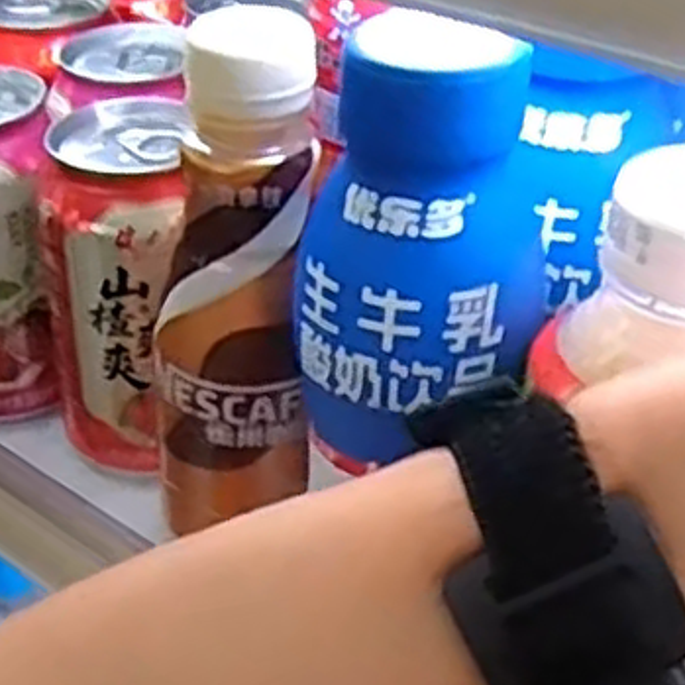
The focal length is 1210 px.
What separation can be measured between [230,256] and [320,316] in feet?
0.159

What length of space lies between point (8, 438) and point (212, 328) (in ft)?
0.455

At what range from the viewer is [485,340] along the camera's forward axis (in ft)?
0.909

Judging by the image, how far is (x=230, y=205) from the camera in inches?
12.32

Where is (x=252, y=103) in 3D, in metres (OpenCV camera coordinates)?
(-0.023, -0.059, 0.309)

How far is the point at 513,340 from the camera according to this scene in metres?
0.283

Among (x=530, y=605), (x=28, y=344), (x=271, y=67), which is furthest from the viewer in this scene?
(x=28, y=344)

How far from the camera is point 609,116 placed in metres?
0.306

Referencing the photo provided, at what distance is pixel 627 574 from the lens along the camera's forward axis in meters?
0.202

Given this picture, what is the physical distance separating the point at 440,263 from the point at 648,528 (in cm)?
8.5

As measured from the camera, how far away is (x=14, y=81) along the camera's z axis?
0.427m

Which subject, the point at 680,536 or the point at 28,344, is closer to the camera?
the point at 680,536

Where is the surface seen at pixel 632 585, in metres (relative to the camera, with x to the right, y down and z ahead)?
(0.048, 0.040, 0.203)

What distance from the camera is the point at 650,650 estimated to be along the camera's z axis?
0.681ft

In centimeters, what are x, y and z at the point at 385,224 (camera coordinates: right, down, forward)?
(0.9, -2.5, 26.8)

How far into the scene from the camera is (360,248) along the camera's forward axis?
273mm

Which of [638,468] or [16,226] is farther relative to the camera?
[16,226]

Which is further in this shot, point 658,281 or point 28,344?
point 28,344

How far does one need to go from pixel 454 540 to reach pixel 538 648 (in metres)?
0.023

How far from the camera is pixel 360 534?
203 mm

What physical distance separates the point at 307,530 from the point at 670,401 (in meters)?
0.064

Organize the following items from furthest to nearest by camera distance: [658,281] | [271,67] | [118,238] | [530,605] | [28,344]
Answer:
[28,344]
[118,238]
[271,67]
[658,281]
[530,605]
